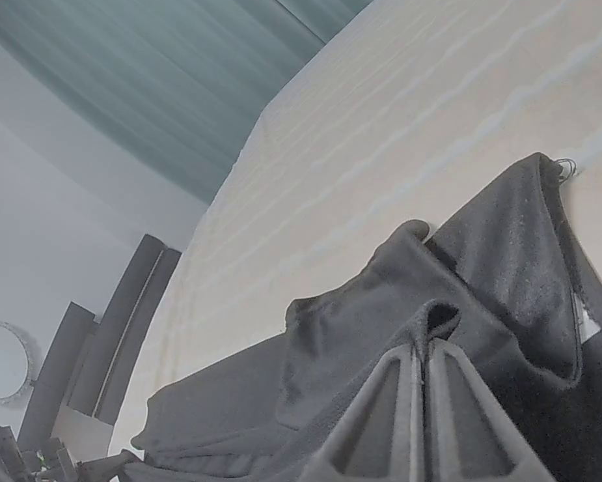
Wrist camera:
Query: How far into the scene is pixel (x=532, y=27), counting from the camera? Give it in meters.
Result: 0.194 m.
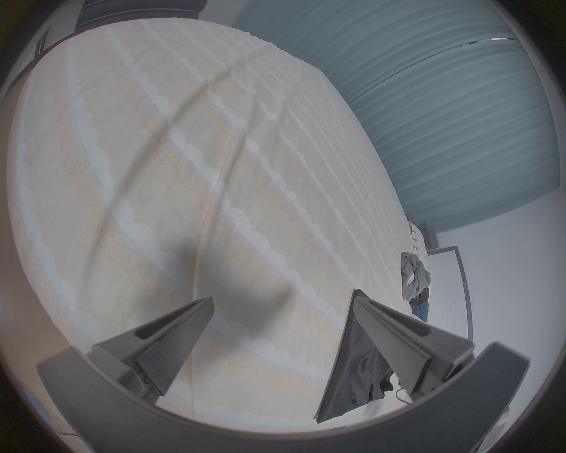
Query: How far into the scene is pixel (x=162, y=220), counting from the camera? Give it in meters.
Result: 0.094 m.
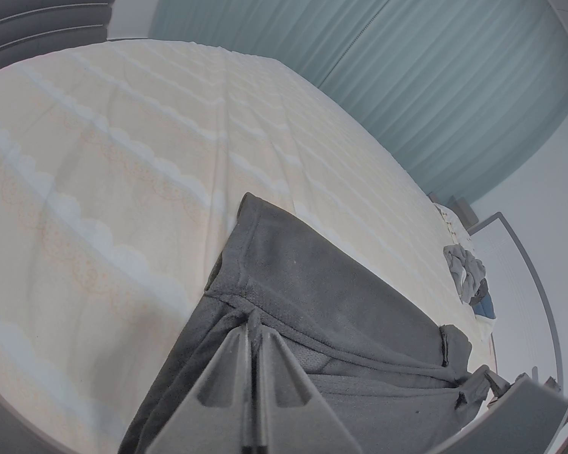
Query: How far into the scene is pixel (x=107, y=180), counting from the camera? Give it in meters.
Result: 0.098 m.
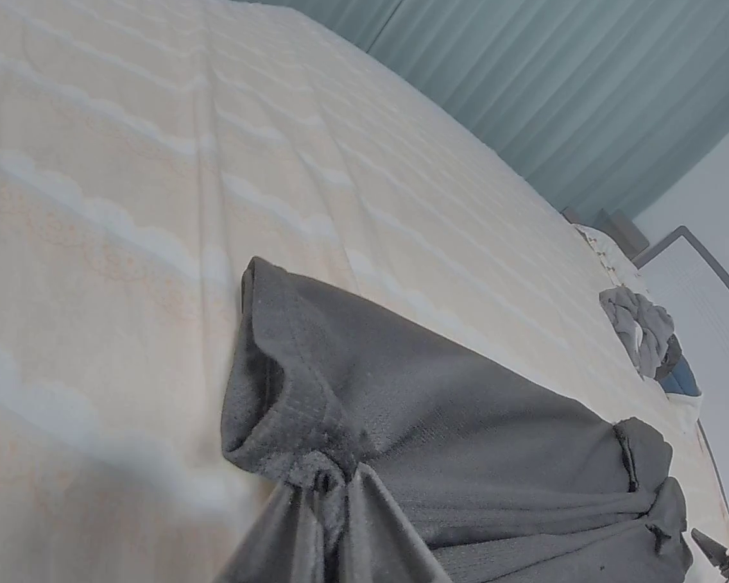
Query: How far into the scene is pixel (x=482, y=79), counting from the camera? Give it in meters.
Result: 1.315 m.
